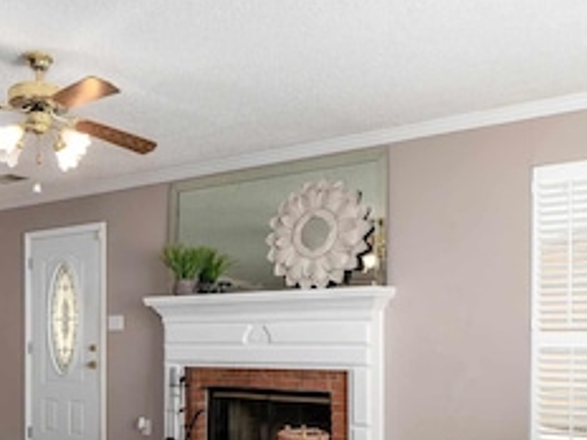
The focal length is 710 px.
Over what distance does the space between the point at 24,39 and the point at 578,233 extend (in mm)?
2944

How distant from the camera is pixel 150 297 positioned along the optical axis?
5.41m

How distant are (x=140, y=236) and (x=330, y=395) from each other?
2.15 m

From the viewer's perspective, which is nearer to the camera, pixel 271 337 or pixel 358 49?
pixel 358 49

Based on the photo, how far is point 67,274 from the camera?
6121mm

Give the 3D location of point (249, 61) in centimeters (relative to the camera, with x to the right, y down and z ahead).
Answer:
(-22, -72, 356)

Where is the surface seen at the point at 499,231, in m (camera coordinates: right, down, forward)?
(1.18, 0.09, 4.19)

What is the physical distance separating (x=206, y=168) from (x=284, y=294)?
1305 millimetres

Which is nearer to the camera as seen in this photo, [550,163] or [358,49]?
[358,49]

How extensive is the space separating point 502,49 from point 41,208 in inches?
173

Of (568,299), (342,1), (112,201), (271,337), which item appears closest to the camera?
(342,1)

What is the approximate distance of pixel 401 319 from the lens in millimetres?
4435

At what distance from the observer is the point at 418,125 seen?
454cm

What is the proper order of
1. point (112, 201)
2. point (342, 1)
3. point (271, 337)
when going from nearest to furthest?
point (342, 1) → point (271, 337) → point (112, 201)

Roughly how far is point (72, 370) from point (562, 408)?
4.04m

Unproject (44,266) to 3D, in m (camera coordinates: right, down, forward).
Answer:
(-2.24, 0.44, 6.28)

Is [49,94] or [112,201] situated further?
[112,201]

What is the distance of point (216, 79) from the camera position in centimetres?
378

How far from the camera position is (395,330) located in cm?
444

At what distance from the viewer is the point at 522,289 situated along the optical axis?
406 centimetres

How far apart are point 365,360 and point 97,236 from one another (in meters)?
2.73

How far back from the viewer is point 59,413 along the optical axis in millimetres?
5973

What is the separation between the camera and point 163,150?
16.6ft
